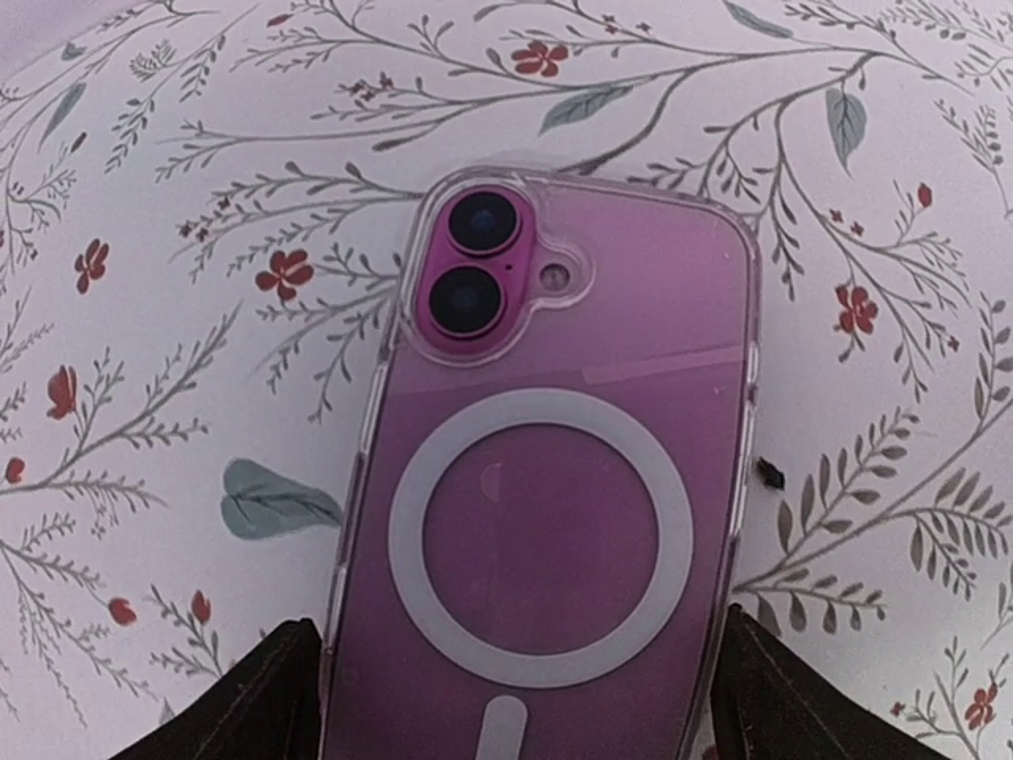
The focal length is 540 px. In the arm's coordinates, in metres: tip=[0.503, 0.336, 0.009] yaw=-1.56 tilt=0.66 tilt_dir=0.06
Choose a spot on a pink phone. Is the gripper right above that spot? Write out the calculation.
Pink phone: pixel (550, 483)
Spot straight below the gripper: (517, 647)
Gap right in the image: about 0.007 m
Gap up in the image: about 0.033 m
Image right, in the arm's axes = (cos(yaw), sin(yaw)) = (cos(-1.56), sin(-1.56)) = (0.011, -1.000)
Image up, in the arm's axes = (-sin(yaw), cos(yaw)) = (1.000, 0.011)
Move = gap right * image right + gap up * image up = 0.007 * (0.011, -1.000) + 0.033 * (1.000, 0.011) = (0.033, -0.007) m
Target = tip + move = (0.503, 0.336) + (0.033, -0.007) = (0.536, 0.329) m
Distance to move = sqrt(0.033^2 + (-0.007)^2) = 0.034 m
Lined up (within 0.02 m)? 0.034 >= 0.02, so no
